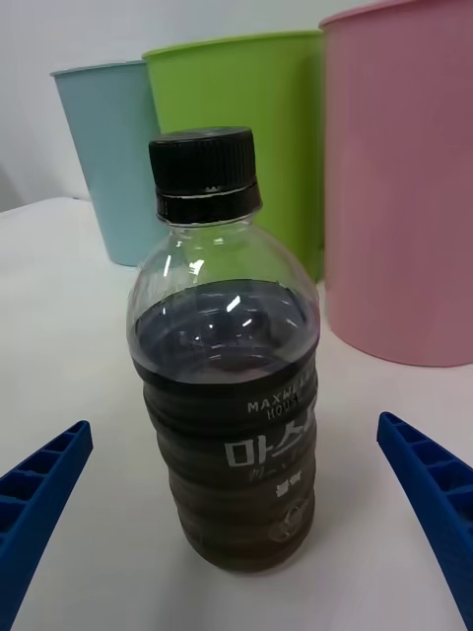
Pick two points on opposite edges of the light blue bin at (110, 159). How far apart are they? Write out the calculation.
Actual size ≈ 21.6 cm
Opposite edges: (98, 66), (139, 262)
Size in pixels = √((139 - 98)² + (262 - 66)²) = 200 px
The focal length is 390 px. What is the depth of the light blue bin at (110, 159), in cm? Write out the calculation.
Distance = focal length × actual size / size in pixels = 390 × 21.6 / 200 = 42.1 cm
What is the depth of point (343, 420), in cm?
25.3
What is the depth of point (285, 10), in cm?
39.1
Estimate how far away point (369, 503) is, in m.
0.203
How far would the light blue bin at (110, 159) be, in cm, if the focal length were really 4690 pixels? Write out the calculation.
Distance = focal length × actual size / size in pixels = 4690 × 21.6 / 200 = 506.5 cm
